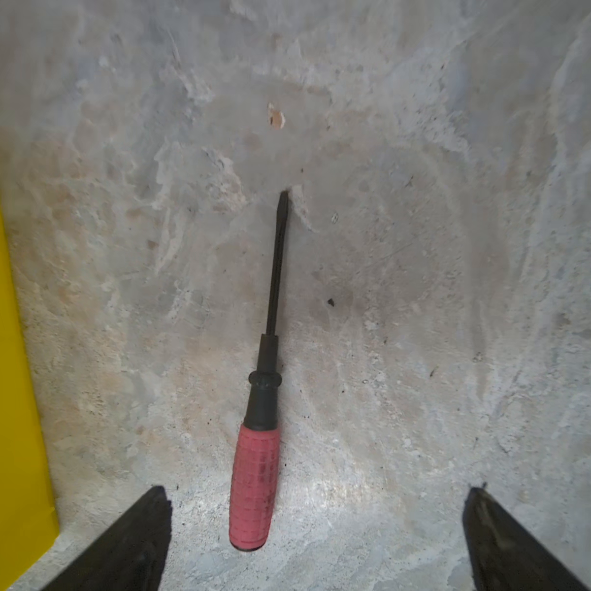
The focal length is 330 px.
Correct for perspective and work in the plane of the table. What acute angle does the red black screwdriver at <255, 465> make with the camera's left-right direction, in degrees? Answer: 82
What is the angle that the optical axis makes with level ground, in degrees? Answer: 81
